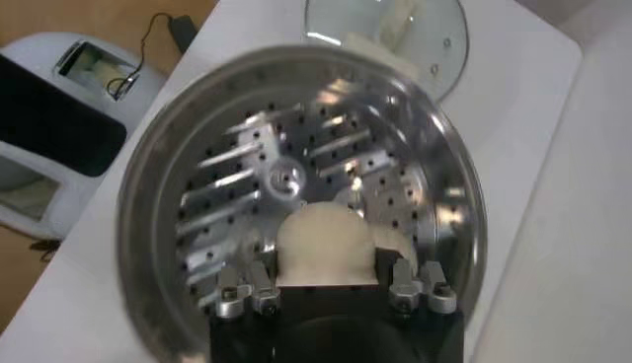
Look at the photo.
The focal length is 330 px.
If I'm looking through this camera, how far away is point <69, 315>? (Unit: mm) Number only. 410
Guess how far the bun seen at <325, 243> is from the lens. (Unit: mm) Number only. 220
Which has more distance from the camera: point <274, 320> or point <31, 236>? point <31, 236>
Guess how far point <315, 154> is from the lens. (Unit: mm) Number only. 346
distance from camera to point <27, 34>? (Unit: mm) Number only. 1104
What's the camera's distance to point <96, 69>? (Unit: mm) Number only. 1008
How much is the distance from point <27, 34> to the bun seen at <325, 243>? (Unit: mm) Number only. 1447
